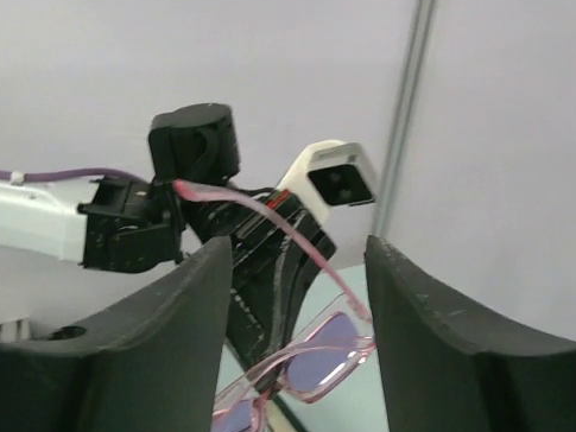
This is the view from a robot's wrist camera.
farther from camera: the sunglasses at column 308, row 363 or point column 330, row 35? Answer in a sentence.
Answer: Measured from the camera, the farther of the sunglasses at column 308, row 363 and point column 330, row 35 is point column 330, row 35.
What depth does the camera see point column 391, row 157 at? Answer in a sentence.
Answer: The camera is separated from point column 391, row 157 by 0.97 m.
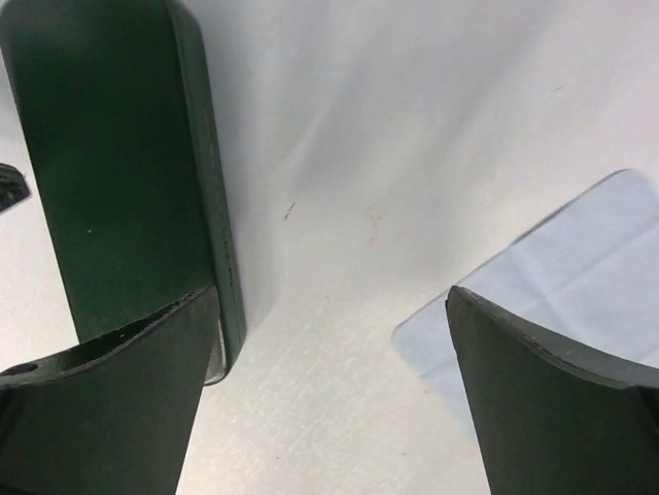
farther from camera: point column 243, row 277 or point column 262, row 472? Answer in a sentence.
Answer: Measured from the camera, the farther of point column 243, row 277 and point column 262, row 472 is point column 262, row 472.
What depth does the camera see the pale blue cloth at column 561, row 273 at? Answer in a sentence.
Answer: The camera is separated from the pale blue cloth at column 561, row 273 by 0.19 m.
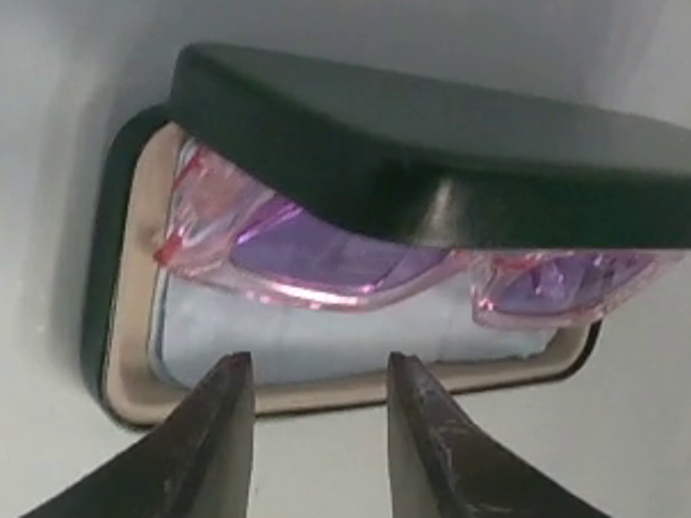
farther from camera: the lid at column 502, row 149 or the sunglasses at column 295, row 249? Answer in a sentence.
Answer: Measured from the camera, the farther of the lid at column 502, row 149 and the sunglasses at column 295, row 249 is the sunglasses.
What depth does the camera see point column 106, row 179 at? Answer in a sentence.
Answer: The camera is separated from point column 106, row 179 by 0.18 m.
